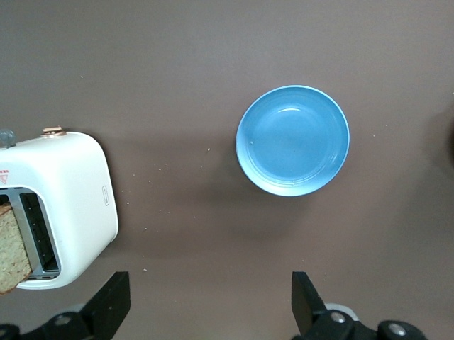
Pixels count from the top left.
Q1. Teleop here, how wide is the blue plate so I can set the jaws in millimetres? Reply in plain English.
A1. Around 197 mm across.

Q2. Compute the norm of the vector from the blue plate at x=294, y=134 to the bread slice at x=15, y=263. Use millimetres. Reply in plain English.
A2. About 477 mm, straight-line.

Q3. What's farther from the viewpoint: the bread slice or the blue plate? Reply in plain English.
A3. The blue plate sits farther back.

